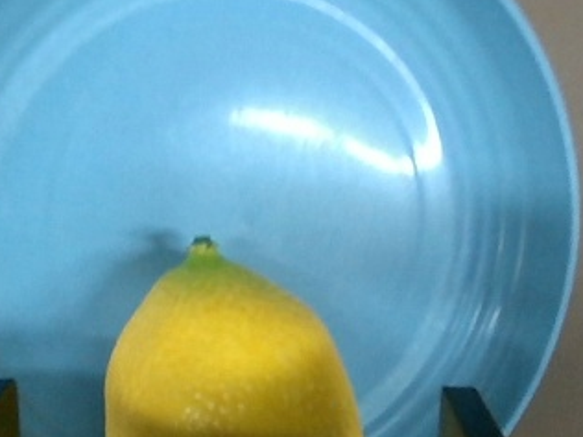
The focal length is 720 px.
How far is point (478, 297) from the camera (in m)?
0.222
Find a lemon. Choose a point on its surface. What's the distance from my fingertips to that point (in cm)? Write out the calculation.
Where the fingertips would meet: pixel (230, 420), depth ~ 16.4 cm
Lemon: pixel (235, 436), depth ~ 15.3 cm
Ahead = object depth - fingertip depth = 15.3 - 16.4 = -1.1 cm
Right of the fingertips ~ 0.2 cm
Down from the fingertips ~ -0.1 cm
Distance = sqrt(ahead**2 + right**2 + down**2) = sqrt((-1.1)**2 + 0.2**2 + (-0.1)**2) = 1.1 cm
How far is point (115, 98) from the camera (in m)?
0.194
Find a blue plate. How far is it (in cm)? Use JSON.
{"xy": [246, 50], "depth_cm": 20.3}
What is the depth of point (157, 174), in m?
0.198
